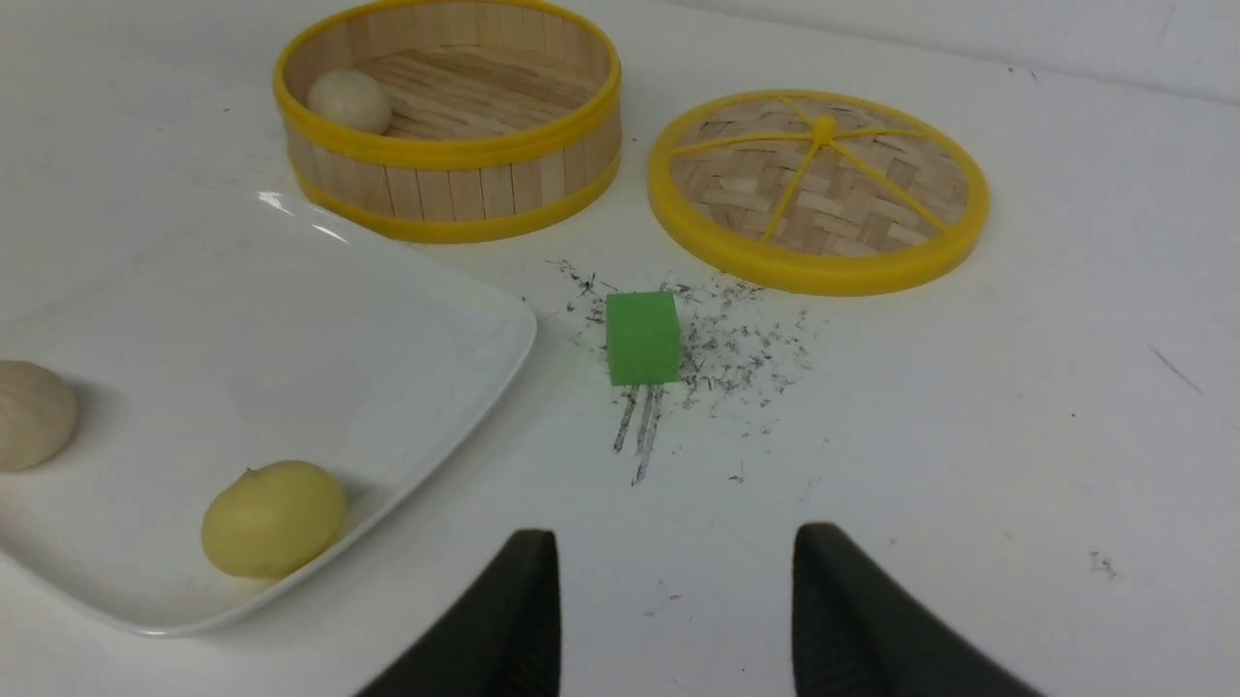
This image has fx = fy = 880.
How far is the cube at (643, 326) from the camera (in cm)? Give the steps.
Real span ≈ 4.6 cm
Edges: (642, 293), (645, 383)
Span in the image = √((645 − 642)² + (383 − 293)²) = 90 px
Depth = focal length × real span ÷ span in the image = 880 × 4.6 ÷ 90 = 45.0 cm
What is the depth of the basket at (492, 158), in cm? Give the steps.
Real span ≈ 20.3 cm
Edges: (284, 121), (619, 121)
Span in the image = 619 − 284 = 335 px
Depth = focal length × real span ÷ span in the image = 880 × 20.3 ÷ 335 = 53.3 cm
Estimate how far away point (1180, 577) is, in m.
0.383
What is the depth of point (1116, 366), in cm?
48.0
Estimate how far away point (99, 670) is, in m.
0.333
